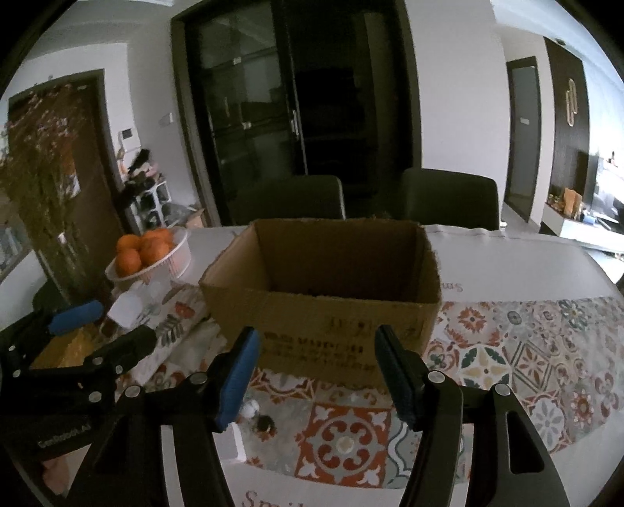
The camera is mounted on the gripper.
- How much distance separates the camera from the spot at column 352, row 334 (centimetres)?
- 20.7 cm
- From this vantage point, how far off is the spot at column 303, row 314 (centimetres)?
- 20.8 cm
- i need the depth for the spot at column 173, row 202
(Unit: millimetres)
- 1696 mm
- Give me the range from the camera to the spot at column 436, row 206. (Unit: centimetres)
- 70.7 cm
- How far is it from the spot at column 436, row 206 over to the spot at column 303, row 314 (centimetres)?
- 69.3 cm
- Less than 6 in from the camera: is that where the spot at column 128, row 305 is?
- No
